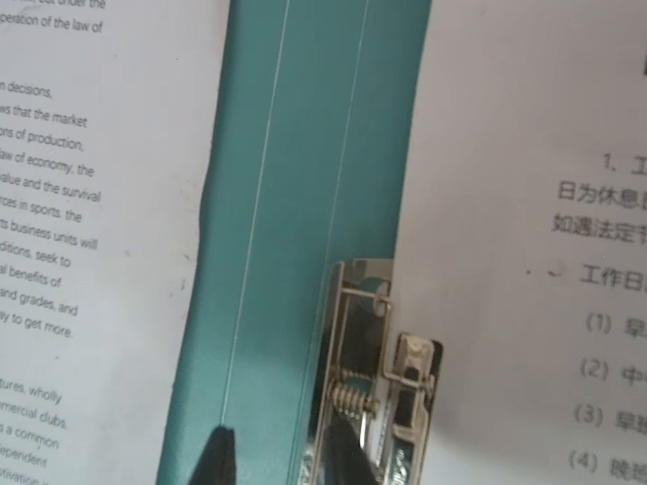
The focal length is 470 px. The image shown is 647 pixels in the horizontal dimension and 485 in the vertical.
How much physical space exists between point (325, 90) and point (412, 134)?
0.024 meters

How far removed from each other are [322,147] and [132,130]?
0.053 m

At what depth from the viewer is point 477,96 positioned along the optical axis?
4.46 inches

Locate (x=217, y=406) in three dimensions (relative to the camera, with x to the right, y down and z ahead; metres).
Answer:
(-0.029, 0.041, 0.129)

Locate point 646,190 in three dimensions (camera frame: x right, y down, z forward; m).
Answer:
(0.071, -0.012, 0.113)

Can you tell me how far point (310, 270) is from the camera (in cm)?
12.3

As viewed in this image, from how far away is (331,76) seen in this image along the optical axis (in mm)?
117

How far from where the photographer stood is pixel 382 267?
12.1cm

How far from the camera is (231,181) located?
0.402 feet

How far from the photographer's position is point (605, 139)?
112 mm

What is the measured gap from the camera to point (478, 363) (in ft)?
0.400

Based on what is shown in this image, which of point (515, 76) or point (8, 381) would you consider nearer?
point (515, 76)

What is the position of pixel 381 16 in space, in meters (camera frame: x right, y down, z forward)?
(0.014, -0.053, 0.114)

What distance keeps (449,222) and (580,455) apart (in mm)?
58

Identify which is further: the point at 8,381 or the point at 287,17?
the point at 8,381

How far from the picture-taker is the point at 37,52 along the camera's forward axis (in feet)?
0.410

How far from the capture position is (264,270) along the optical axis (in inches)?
4.90

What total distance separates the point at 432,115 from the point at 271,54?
4.3 cm

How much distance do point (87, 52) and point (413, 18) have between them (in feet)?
0.294

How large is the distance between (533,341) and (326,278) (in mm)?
50
